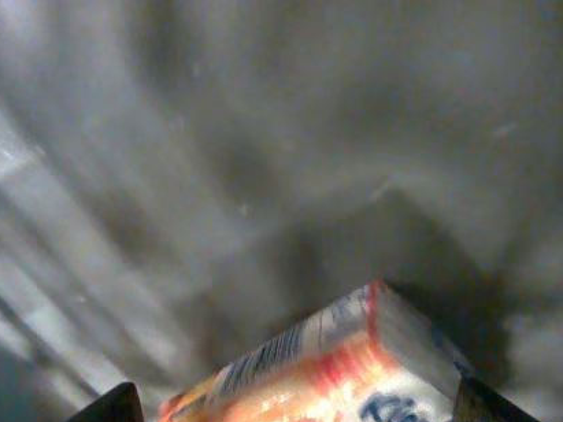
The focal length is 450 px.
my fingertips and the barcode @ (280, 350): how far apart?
around 1.3 centimeters

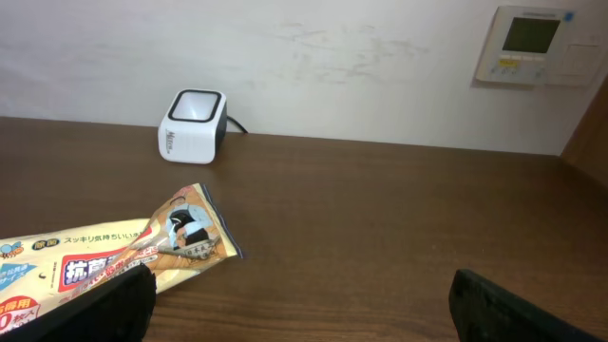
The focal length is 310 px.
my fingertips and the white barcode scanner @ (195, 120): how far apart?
around 44.5 centimeters

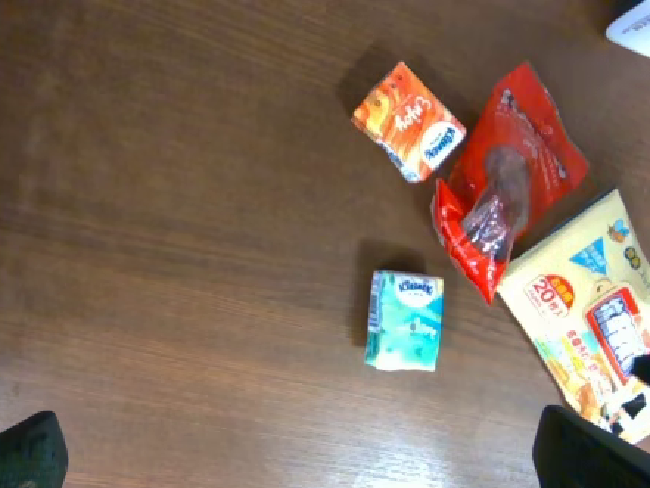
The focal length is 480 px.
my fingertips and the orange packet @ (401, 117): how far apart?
around 30.2 centimeters

